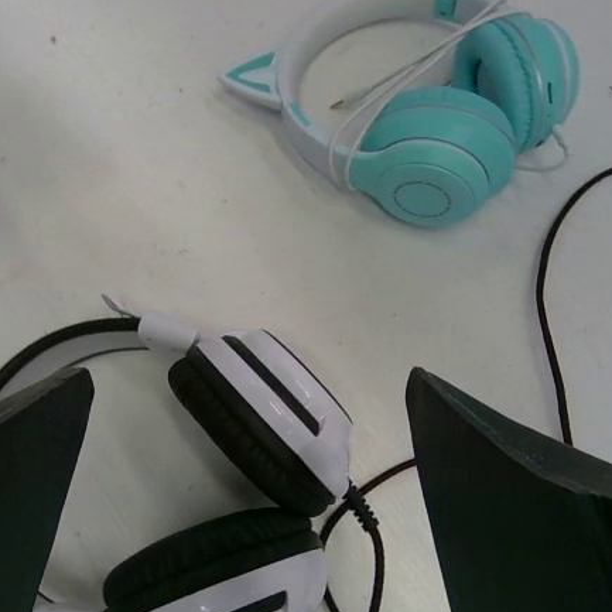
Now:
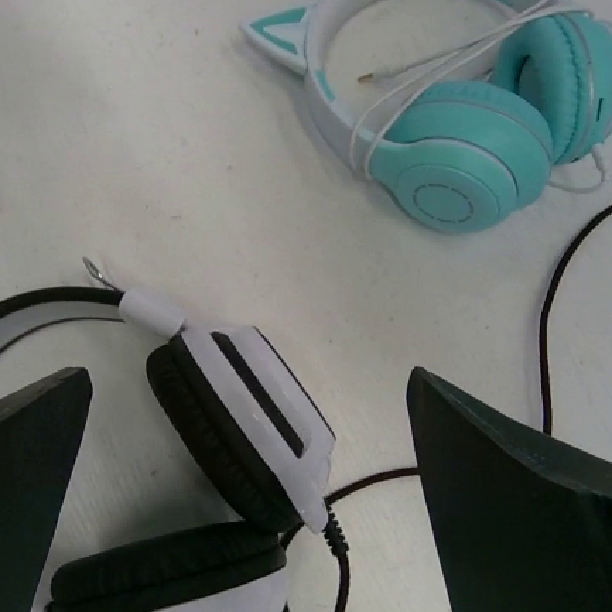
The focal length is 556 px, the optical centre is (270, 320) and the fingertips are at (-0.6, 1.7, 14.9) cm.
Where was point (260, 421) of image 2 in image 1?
[277, 408]
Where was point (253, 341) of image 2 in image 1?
[263, 340]
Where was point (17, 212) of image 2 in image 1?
[39, 267]
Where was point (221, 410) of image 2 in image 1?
[238, 400]
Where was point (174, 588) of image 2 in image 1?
[215, 568]
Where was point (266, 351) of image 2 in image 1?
[276, 347]
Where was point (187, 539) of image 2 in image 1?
[222, 523]
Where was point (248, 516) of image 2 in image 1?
[278, 500]
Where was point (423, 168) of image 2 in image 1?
[397, 169]
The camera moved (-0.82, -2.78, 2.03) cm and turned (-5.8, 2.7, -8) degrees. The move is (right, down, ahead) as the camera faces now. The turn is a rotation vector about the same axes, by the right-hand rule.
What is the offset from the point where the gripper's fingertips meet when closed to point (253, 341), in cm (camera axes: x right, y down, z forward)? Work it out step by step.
Same point in image 1: (263, 340)
Lens distortion: small
Corrected for the turn = (263, 340) rotated by (5.8, -2.7, 8) degrees = (238, 281)
Shift in y = 281 - 341 = -60 px
Pixels from centre = 281 - 320 = -39 px
Depth = (focal length × move down - pixels from centre × move ahead) / shift = (556 × (-2.78) - (-39) × 2.03) / (-60) = (-1545.68 - (-79.17)) / (-60) = -1466.51 / (-60) = 24.4 cm
Right of the camera = (x - centre x) × depth / focal length = (253 - 270) × 24.4 / 556 = -0.7 cm
Down from the camera = (y - centre y) × depth / focal length = (341 - 320) × 24.4 / 556 = 0.9 cm
From the fingertips = (right, down, depth) - fingertips = (-0.7, 0.9, 24.4) - (-0.6, 1.7, 14.9) = (-0.1, -0.8, 9.5) cm
Between the fingers? no
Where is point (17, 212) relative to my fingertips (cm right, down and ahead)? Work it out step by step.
Same point in image 1: (39, 267)
Lens distortion: small
Corrected for the turn = (39, 267) rotated by (5.8, -2.7, 8) degrees = (17, 173)
Shift in y = 173 - 212 = -39 px
Pixels from centre = 173 - 320 = -147 px
Depth = (focal length × move down - pixels from centre × move ahead) / shift = (556 × (-2.78) - (-147) × 2.03) / (-39) = (-1545.68 - (-298.41)) / (-39) = -1247.27 / (-39) = 32.0 cm
Right of the camera = (x - centre x) × depth / focal length = (17 - 270) × 32.0 / 556 = -14.6 cm
Down from the camera = (y - centre y) × depth / focal length = (212 - 320) × 32.0 / 556 = -6.2 cm
From the fingertips = (right, down, depth) - fingertips = (-14.6, -6.2, 32.0) - (-0.6, 1.7, 14.9) = (-14.0, -7.9, 17.1) cm
Between the fingers? no
